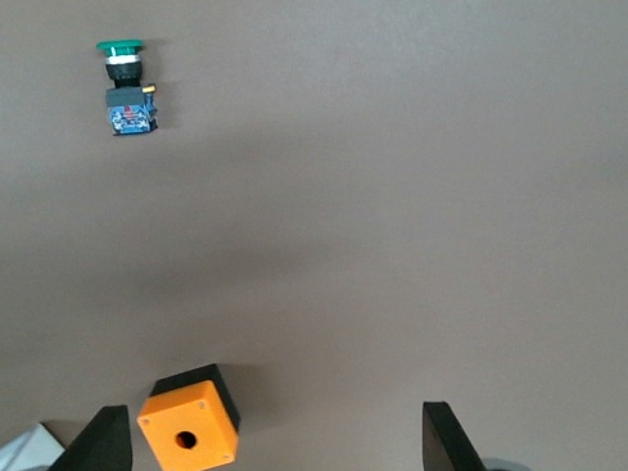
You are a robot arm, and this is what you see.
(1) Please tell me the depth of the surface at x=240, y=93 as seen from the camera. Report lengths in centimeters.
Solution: 44.7 cm from the camera.
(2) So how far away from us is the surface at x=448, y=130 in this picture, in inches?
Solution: Somewhere near 18.1 in.
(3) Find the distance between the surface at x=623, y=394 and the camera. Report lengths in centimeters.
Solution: Its depth is about 55.0 cm.
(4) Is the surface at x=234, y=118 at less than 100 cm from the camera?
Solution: yep
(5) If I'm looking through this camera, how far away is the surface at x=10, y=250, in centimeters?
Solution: About 48.8 cm.
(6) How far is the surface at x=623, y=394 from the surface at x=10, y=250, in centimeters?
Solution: That's roughly 66.7 cm.
